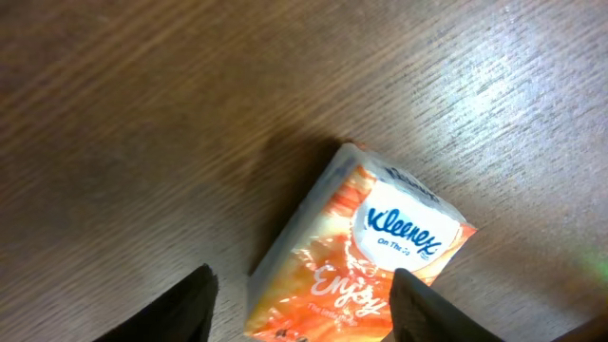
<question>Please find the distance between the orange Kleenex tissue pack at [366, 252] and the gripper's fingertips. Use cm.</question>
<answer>around 2.3 centimeters</answer>
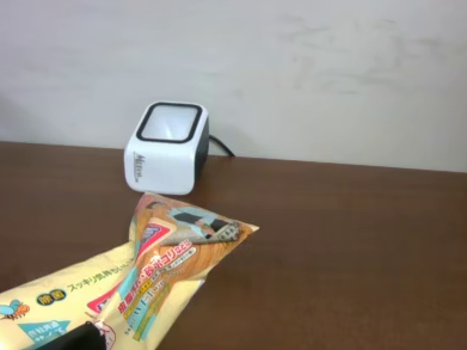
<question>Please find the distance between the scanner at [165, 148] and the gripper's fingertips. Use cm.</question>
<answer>around 42.6 centimeters</answer>
